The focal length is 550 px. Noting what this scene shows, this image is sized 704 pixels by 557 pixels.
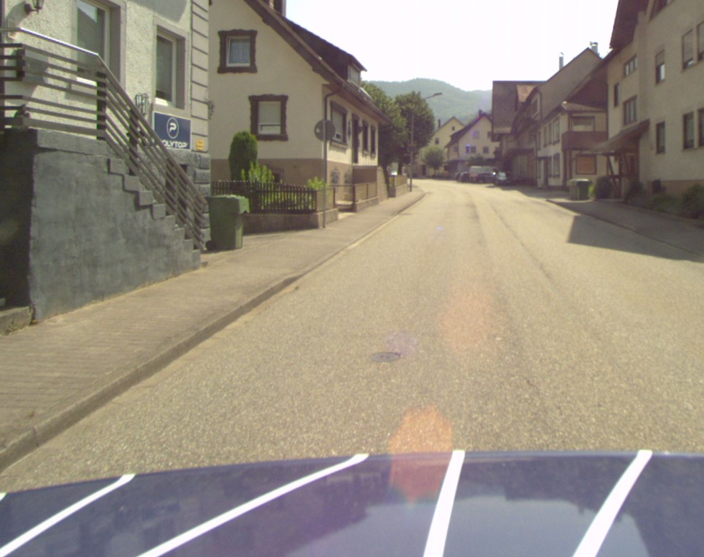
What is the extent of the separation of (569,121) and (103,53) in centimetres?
3085

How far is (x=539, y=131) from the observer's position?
49328 millimetres

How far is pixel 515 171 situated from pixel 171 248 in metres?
60.5

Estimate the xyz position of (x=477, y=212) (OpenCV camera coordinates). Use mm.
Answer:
(4875, -2453, 20482)

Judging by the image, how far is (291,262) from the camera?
10683mm

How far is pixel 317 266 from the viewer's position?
10.3 m

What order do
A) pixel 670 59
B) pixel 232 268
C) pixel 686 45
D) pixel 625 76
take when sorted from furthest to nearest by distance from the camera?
pixel 625 76
pixel 670 59
pixel 686 45
pixel 232 268

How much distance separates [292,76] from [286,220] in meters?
7.09

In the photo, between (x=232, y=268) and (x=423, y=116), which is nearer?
(x=232, y=268)

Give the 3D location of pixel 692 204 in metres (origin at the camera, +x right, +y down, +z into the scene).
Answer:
(9.86, -1.99, 14.31)

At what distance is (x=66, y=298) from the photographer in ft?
21.4

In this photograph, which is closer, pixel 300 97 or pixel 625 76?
pixel 300 97

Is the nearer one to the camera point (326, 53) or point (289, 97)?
point (289, 97)

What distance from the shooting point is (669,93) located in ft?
59.3

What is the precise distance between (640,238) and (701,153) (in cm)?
579

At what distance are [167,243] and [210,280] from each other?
40.7 inches

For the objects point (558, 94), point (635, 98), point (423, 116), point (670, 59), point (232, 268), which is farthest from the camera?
point (423, 116)

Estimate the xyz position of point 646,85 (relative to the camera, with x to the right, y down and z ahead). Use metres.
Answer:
(12.49, -8.00, 20.52)

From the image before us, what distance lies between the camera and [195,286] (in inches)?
337

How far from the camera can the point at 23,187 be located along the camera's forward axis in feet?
19.1

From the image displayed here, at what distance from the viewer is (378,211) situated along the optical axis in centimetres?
2157

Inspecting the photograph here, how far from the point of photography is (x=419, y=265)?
1007cm

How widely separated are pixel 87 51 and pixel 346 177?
15.2 meters
